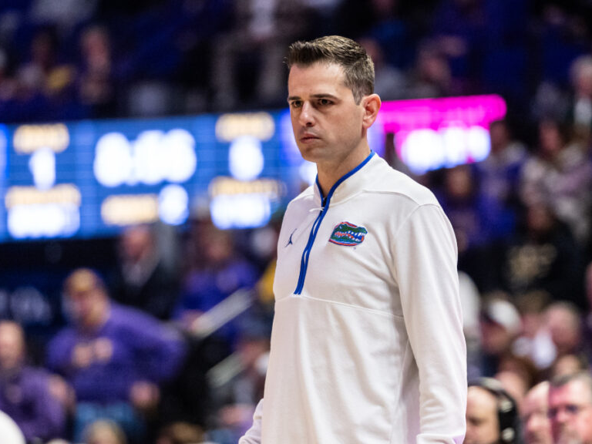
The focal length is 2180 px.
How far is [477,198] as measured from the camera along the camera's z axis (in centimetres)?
1949

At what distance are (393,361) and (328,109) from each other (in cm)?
65

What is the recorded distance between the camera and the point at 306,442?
5.13m

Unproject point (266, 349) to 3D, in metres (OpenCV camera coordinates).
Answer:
(-0.23, 0.98, 16.83)

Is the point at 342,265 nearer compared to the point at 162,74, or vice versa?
the point at 342,265

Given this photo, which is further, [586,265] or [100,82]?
[100,82]

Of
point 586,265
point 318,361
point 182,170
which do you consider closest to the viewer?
point 318,361

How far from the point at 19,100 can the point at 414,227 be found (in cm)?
1886

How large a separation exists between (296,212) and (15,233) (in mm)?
16563

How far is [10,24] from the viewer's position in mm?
27544

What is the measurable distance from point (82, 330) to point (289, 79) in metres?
12.2

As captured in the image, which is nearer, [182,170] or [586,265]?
[586,265]

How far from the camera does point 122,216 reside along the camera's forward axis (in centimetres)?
2197

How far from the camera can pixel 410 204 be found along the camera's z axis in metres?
5.16

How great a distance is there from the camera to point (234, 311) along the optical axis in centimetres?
1977

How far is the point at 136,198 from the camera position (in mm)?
21982

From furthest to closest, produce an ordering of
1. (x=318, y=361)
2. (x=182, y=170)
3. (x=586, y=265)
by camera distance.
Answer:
(x=182, y=170) → (x=586, y=265) → (x=318, y=361)

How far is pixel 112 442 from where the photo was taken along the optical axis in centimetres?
1503

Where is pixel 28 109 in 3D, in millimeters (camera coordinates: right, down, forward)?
(-2849, -1201, 23242)

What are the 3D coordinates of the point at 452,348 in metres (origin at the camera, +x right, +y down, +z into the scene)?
(0.36, 0.29, 5.03)

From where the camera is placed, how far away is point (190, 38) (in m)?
25.6

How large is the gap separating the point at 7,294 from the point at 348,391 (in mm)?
17486

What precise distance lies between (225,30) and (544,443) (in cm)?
1569
